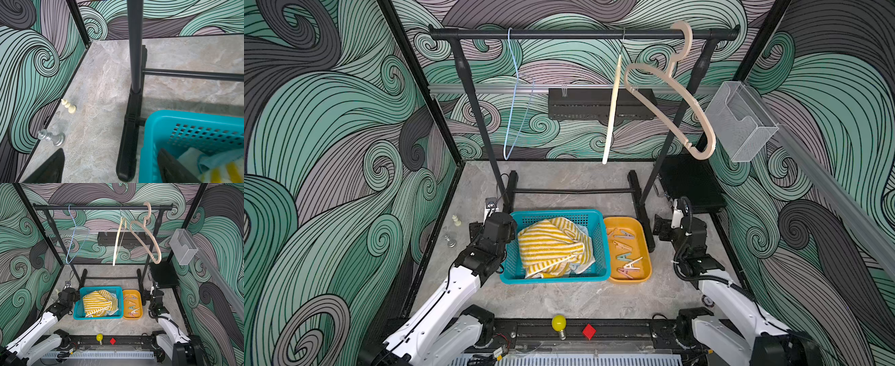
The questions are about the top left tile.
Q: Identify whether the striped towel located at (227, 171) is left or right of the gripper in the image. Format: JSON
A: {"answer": "right"}
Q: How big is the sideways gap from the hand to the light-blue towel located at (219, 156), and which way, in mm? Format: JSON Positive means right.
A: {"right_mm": 176}
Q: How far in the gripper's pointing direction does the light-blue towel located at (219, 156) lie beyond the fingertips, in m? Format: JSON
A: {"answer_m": 0.042}
